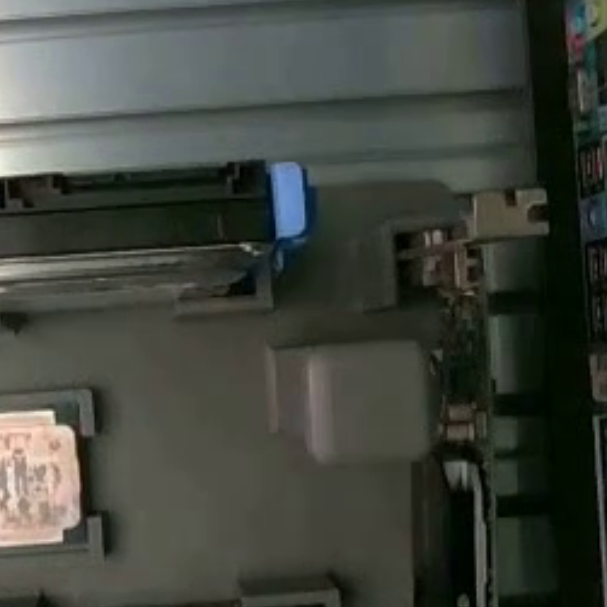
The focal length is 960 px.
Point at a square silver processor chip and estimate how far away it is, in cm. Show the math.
Location: (20, 477)
Opposite edges: (16, 412), (24, 547)
Apparent size = sqrt((24 - 16)^2 + (547 - 412)^2) = 135 px
Real size: about 5.0 cm
Depth = focal length * real size / apparent size = 960 * 5.0 / 135 = 35.6 cm
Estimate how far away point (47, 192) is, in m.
0.215
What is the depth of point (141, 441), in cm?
36.3
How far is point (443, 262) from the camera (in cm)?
30.3
